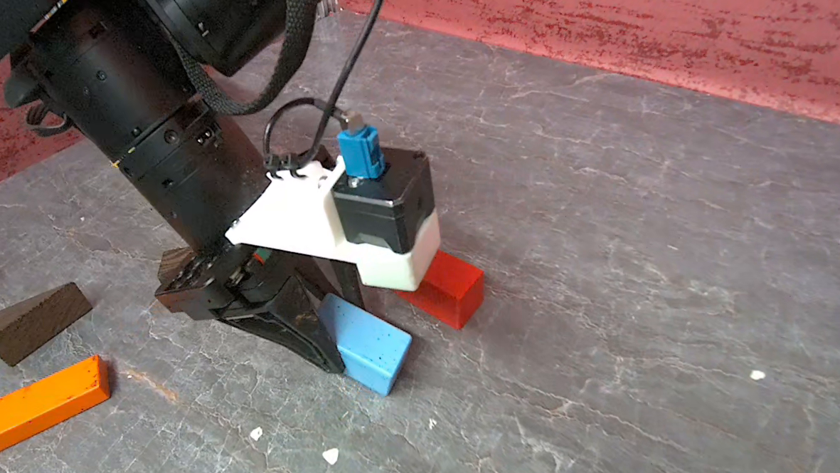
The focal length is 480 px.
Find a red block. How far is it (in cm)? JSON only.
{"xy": [447, 295], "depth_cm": 30.1}
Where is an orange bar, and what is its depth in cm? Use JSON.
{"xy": [16, 417], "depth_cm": 30.0}
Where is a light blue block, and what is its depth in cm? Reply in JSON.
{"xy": [371, 342], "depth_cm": 27.8}
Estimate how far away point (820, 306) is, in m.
0.290
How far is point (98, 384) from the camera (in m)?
0.308
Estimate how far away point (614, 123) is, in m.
0.449
